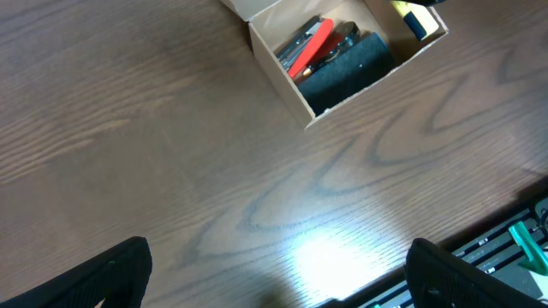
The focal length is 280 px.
Input: Should the gripper move right or left so that it ends up farther from the red marker near column 322, row 33?
Output: Left.
Input: Is the box near column 276, row 17 on the right-hand or left-hand side of the yellow marker near column 415, row 14 in this picture?
Output: Left.
Input: what vertical direction in the picture gets the gripper away from the yellow marker near column 415, row 14, down or up?
Output: Down.
Input: Would the gripper's fingertips stop short of the yellow marker near column 415, row 14 on a forward move of 100 mm?
Output: Yep.
